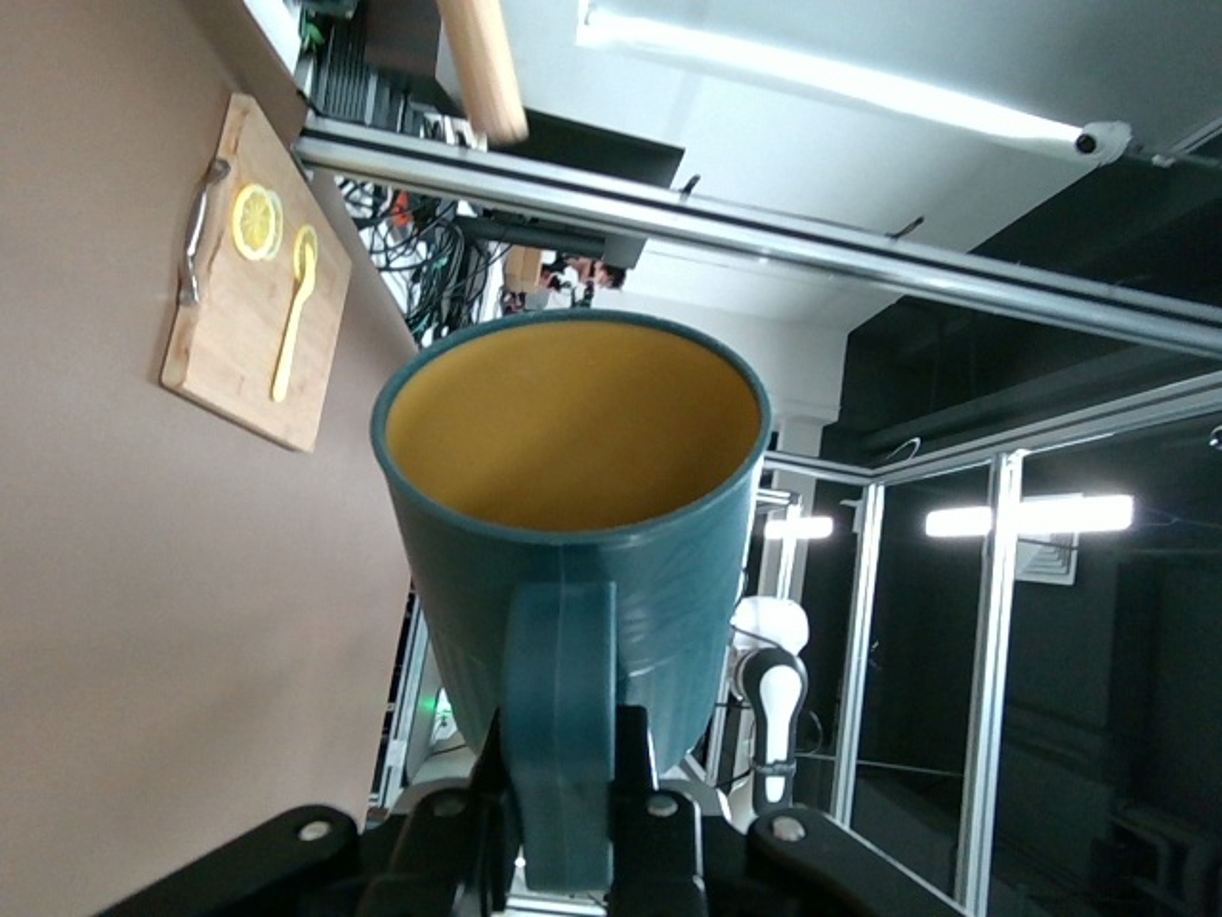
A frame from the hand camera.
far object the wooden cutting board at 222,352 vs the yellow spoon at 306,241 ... the yellow spoon
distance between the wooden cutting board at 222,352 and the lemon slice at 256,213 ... 4.7 inches
